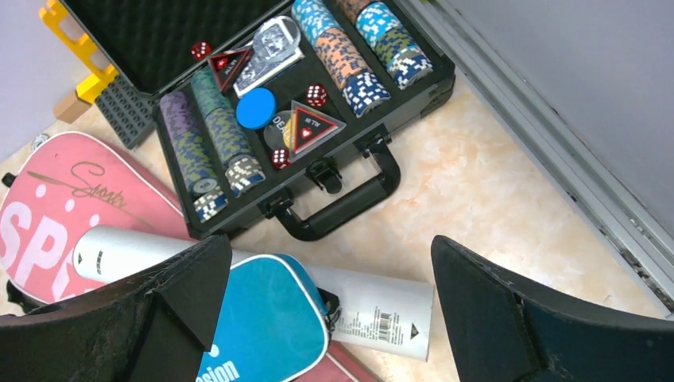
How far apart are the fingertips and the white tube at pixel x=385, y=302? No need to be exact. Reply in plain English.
Straight-line range from the fingertips to the white tube at pixel x=385, y=302: 16 centimeters.
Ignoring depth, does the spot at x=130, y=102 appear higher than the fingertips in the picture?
Yes.
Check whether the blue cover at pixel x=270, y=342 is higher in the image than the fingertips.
No.
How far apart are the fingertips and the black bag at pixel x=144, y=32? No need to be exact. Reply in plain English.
Straight-line range from the fingertips to the black bag at pixel x=144, y=32: 43 centimeters.
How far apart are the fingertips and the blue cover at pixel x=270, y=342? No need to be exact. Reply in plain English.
Straight-line range from the fingertips to the blue cover at pixel x=270, y=342: 16 centimeters.
